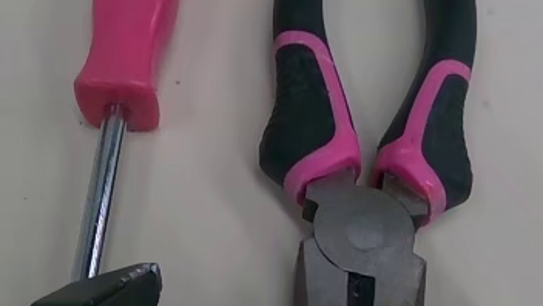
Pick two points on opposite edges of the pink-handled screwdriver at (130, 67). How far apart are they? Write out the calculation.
True size ≈ 1.6 cm
Endpoints: (86, 60), (156, 72)
Size in pixels = sqrt((156 - 86)^2 + (72 - 60)^2) = 71 px
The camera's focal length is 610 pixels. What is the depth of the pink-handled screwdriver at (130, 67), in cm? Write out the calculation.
Distance from the camera = focal length * true size / size in pixels = 610 * 1.6 / 71 = 13.7 cm
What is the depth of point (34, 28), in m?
0.170
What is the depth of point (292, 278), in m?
0.138
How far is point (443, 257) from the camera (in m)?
0.145
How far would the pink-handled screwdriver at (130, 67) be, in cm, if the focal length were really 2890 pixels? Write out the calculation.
Distance from the camera = focal length * true size / size in pixels = 2890 * 1.6 / 71 = 65.1 cm
